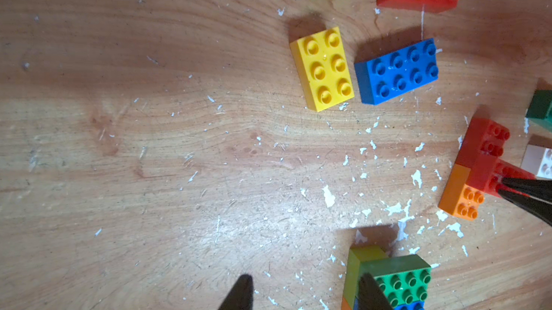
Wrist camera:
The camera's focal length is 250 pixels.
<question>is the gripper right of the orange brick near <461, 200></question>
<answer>No</answer>
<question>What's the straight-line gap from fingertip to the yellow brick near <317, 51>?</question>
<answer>About 132 millimetres</answer>
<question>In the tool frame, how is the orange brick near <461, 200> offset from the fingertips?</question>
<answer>155 millimetres to the right, 69 millimetres down, 137 millimetres forward</answer>
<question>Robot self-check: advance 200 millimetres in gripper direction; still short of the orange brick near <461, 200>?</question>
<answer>No</answer>
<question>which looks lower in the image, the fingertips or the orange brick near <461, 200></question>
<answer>The fingertips</answer>
